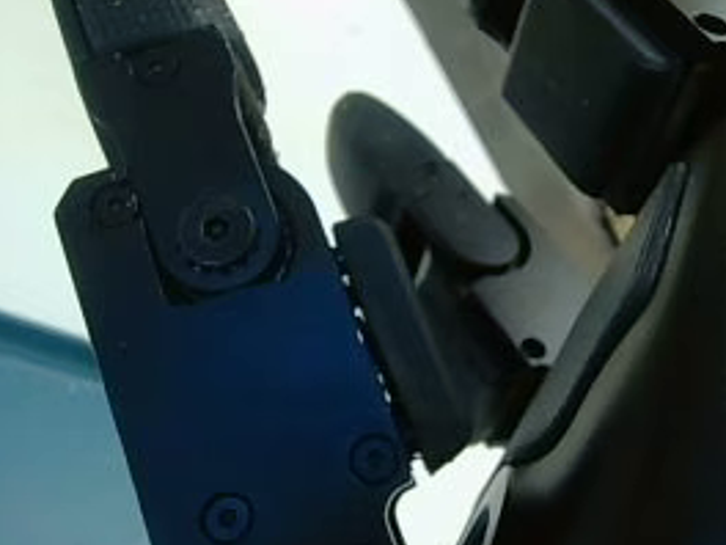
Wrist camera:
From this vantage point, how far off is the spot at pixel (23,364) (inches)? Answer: The spot at pixel (23,364) sits about 10.7 inches away.
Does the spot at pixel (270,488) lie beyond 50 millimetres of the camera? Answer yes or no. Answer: yes
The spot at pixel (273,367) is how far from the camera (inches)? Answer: 3.0 inches, roughly.
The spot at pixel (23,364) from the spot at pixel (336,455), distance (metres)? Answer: 0.224 metres
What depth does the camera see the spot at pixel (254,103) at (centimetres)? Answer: Its depth is about 8.5 centimetres.
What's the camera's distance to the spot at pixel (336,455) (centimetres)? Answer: That's 7.4 centimetres.
